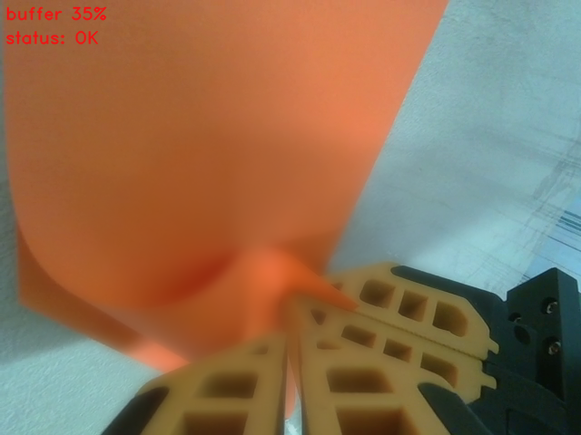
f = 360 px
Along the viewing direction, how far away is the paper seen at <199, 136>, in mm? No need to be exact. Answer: approximately 77 millimetres
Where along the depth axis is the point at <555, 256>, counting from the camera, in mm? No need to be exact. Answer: approximately 528 millimetres
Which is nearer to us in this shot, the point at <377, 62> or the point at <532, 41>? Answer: the point at <377, 62>
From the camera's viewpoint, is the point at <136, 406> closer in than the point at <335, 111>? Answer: yep
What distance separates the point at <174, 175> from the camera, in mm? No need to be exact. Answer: approximately 78 millimetres
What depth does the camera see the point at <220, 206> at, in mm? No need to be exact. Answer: approximately 90 millimetres
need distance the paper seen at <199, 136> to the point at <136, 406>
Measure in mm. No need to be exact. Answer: approximately 53 millimetres
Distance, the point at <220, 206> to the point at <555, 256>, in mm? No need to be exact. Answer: approximately 612 millimetres
